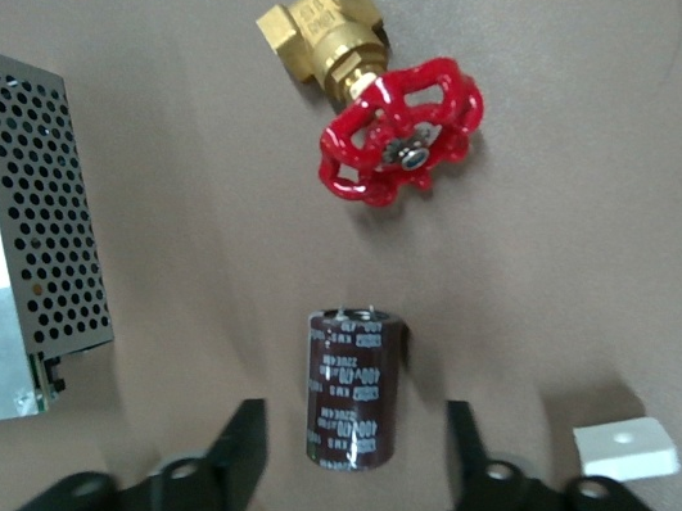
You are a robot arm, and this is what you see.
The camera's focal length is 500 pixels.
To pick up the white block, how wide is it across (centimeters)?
2.6 cm.
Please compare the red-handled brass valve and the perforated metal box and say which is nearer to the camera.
The red-handled brass valve.
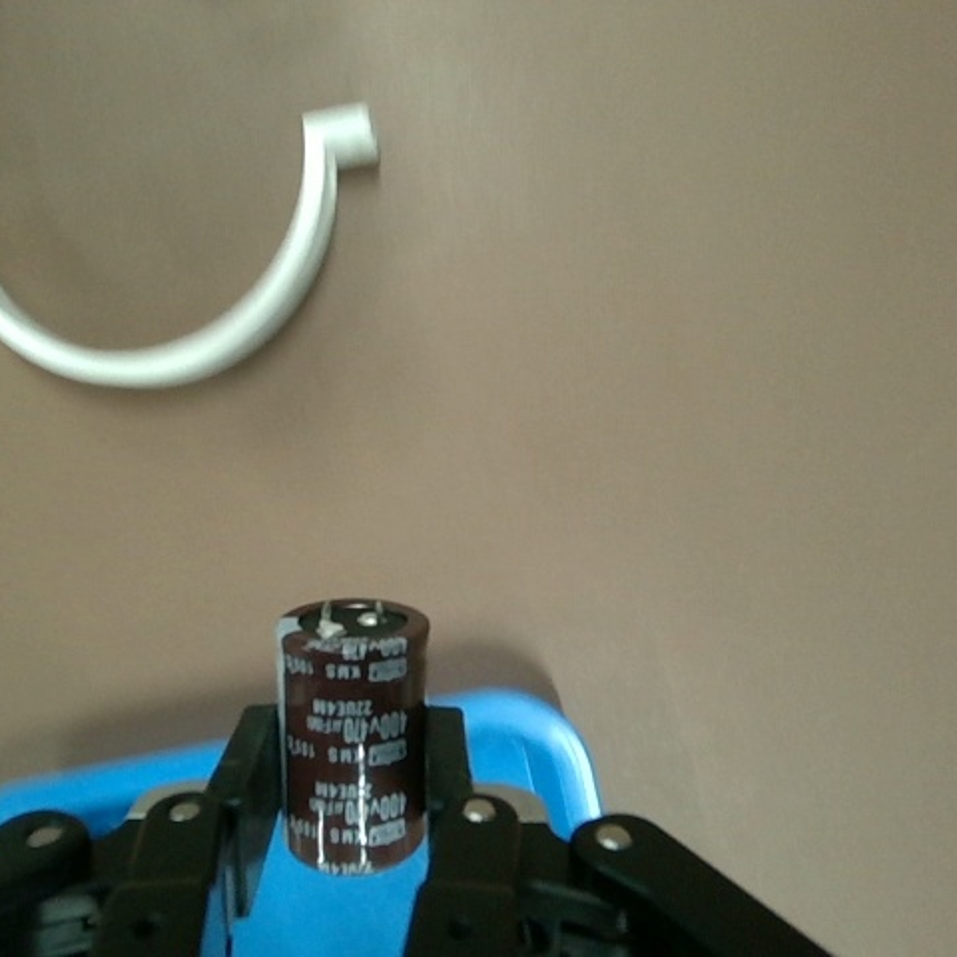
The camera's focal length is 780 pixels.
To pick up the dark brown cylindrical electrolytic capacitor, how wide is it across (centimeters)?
2.6 cm.
